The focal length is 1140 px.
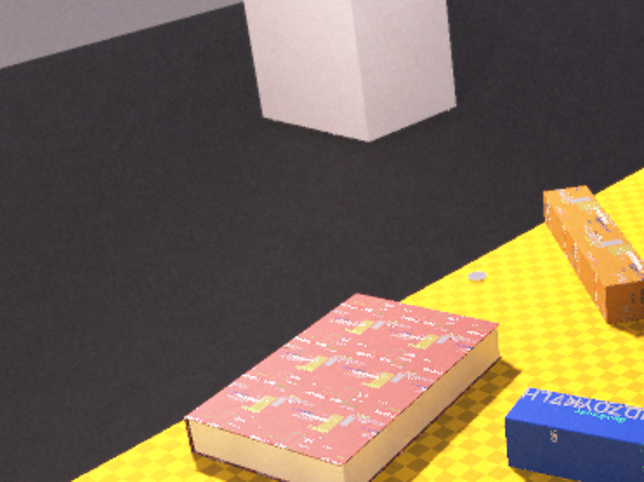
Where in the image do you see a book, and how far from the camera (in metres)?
(344,396), 0.826 metres

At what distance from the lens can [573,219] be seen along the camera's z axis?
104.2 centimetres

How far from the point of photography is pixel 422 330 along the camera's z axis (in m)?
0.90

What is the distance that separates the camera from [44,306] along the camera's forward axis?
112.96 inches

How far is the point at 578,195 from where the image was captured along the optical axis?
1.09 meters

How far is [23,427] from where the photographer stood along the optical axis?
2349mm
